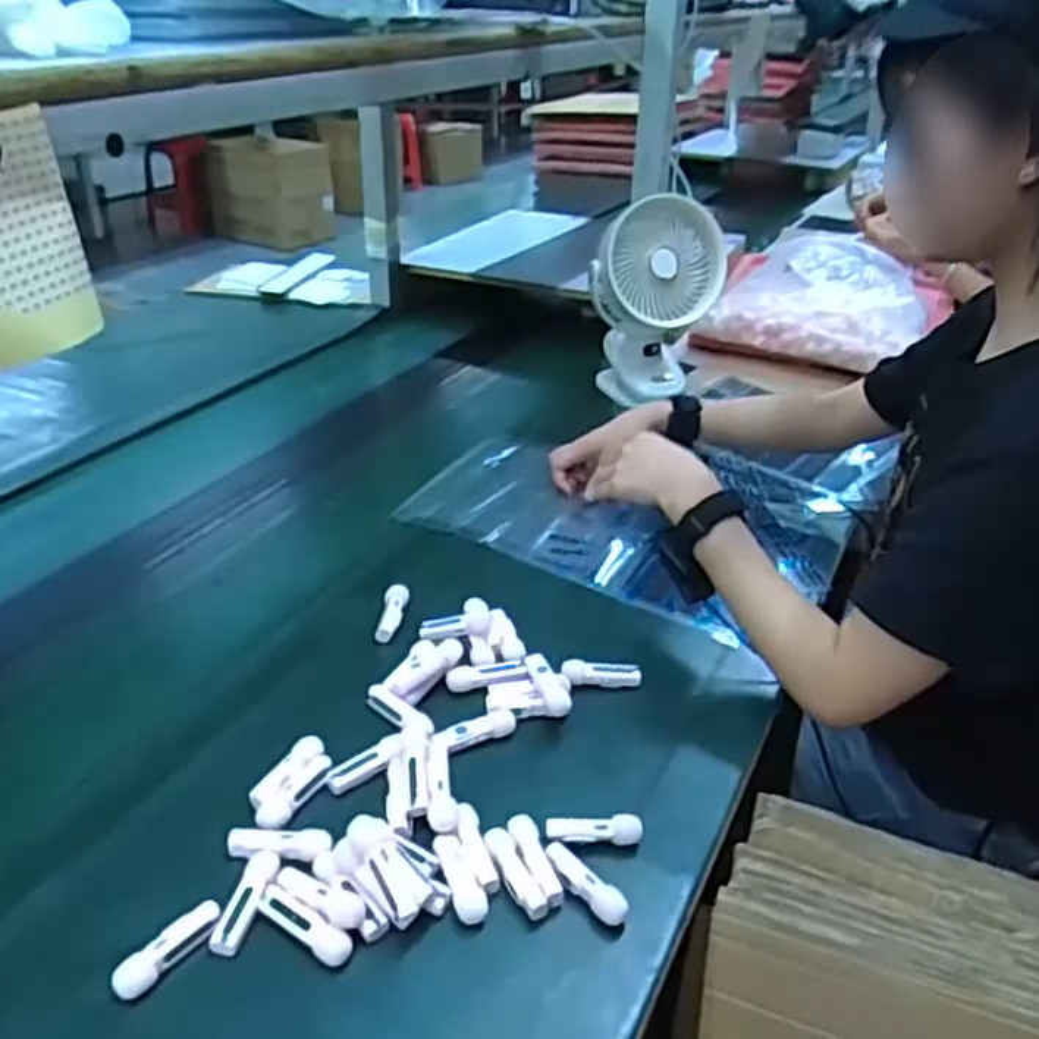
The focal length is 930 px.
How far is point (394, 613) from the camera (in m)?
0.81
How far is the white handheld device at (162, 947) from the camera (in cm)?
53.7
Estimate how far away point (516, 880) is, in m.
0.59
